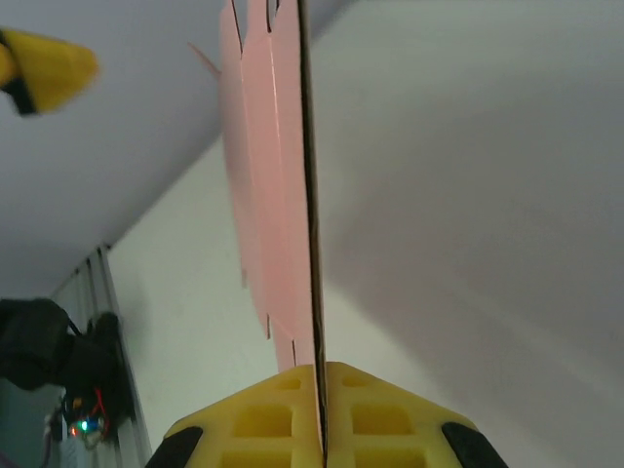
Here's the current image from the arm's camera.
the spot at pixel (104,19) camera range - 21.4 in
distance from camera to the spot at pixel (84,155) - 24.5 in
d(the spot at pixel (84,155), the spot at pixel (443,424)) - 27.8 in
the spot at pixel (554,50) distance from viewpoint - 15.4 in
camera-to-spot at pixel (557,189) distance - 12.3 in
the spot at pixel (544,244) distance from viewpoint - 11.7 in
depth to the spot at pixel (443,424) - 2.5 in
